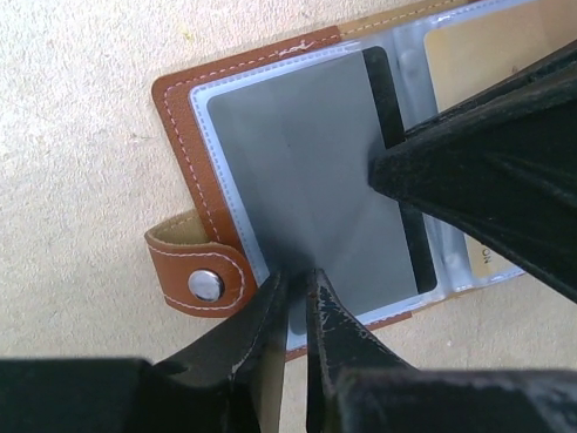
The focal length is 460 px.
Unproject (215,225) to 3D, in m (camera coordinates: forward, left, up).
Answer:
(0.147, 0.023, -0.003)

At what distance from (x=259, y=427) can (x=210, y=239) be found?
8.0cm

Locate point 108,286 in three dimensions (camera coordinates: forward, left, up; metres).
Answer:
(0.150, 0.057, -0.022)

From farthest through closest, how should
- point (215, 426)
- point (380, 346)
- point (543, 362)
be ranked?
point (543, 362) > point (380, 346) > point (215, 426)

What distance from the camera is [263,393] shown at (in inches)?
3.12

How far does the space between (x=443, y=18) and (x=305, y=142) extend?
5.9 cm

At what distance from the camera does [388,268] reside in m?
0.158

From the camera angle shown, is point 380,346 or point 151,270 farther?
point 151,270

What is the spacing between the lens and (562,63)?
0.105 meters

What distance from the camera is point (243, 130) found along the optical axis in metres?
0.139

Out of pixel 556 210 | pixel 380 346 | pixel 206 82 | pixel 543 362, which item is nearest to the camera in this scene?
pixel 380 346

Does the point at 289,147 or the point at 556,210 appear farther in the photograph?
the point at 289,147

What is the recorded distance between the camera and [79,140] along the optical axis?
0.137 m

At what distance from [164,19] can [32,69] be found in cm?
3.9

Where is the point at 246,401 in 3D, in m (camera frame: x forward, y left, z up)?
(0.062, 0.005, -0.025)

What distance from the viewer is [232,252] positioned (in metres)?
0.145

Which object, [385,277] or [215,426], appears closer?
[215,426]

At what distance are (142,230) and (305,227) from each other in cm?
5.1

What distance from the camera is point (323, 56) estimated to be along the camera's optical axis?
137 mm

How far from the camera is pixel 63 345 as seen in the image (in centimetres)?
15.4

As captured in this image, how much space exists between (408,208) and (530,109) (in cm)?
6.0

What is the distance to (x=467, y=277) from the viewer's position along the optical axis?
0.547ft

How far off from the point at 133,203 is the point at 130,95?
3.3cm
